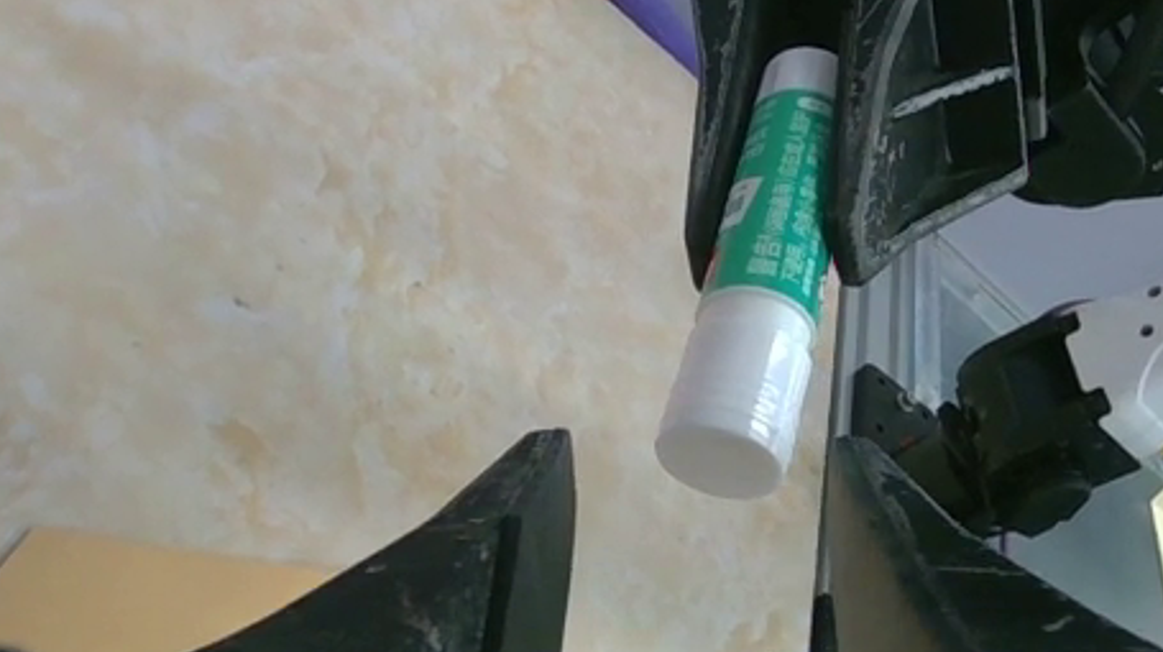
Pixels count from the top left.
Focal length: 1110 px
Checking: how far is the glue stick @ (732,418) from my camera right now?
About 15.5 centimeters

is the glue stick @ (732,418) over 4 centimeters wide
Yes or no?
No

